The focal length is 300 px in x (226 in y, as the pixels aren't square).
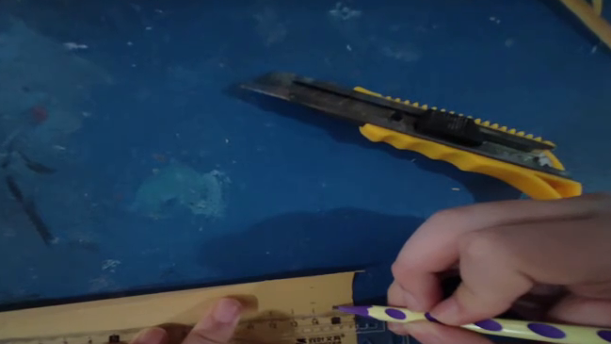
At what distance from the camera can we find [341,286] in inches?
5.25

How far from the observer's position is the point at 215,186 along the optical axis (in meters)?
0.14

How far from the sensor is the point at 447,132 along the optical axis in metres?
0.15

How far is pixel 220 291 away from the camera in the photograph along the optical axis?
11.8 cm

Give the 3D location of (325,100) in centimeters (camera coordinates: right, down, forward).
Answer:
(0.8, -4.0, 15.5)

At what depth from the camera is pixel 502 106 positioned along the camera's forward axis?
0.622 feet

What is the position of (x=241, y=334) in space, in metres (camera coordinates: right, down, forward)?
(-0.028, 0.095, 0.114)

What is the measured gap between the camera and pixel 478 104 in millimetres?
185

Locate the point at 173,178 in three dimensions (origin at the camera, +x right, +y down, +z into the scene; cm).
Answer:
(-6.1, 0.3, 13.4)

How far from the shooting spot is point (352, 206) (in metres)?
0.15

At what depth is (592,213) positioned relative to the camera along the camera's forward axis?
103mm

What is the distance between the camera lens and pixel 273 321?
120 millimetres
